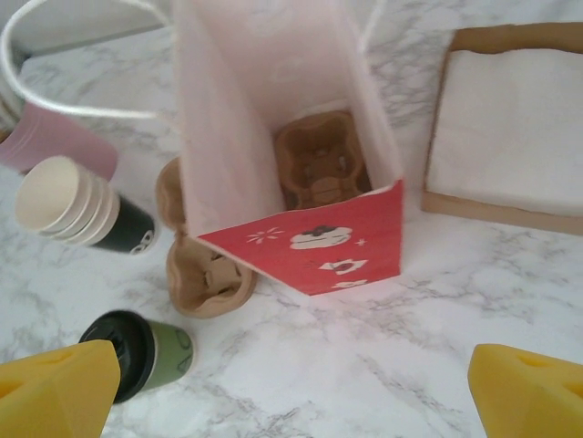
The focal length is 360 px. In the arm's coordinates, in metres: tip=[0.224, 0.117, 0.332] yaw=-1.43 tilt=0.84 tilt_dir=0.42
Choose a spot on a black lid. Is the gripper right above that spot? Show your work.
Black lid: at (115, 334)
Spot straight below the gripper: (383, 361)
Error right in the image ≈ -0.239 m
Error up in the image ≈ 0.023 m
Image right, in the arm's axes = (cos(yaw), sin(yaw)) = (cos(-1.43), sin(-1.43)) = (0.140, -0.990)
Image up, in the arm's axes = (-sin(yaw), cos(yaw)) = (0.990, 0.140)
Move = error right × image right + error up × image up = -0.239 × (0.140, -0.990) + 0.023 × (0.990, 0.140) = (-0.011, 0.240) m
New position = tip + move = (0.224, 0.117) + (-0.011, 0.240) = (0.213, 0.357) m
Length of the move = √((-0.011)² + 0.240²) = 0.240 m
Lined up (within 0.02 m)? 0.240 ≥ 0.02, so no
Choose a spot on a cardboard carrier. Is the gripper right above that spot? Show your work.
Cardboard carrier: at (320, 168)
Spot straight below the gripper: (383, 361)
Error right in the image ≈ -0.060 m
Error up in the image ≈ 0.235 m
Image right, in the arm's axes = (cos(yaw), sin(yaw)) = (cos(-1.43), sin(-1.43)) = (0.140, -0.990)
Image up, in the arm's axes = (-sin(yaw), cos(yaw)) = (0.990, 0.140)
Move = error right × image right + error up × image up = -0.060 × (0.140, -0.990) + 0.235 × (0.990, 0.140) = (0.224, 0.092) m
New position = tip + move = (0.224, 0.117) + (0.224, 0.092) = (0.448, 0.209) m
Length of the move = √(0.224² + 0.092²) = 0.242 m
Lined up (within 0.02 m)? 0.242 ≥ 0.02, so no
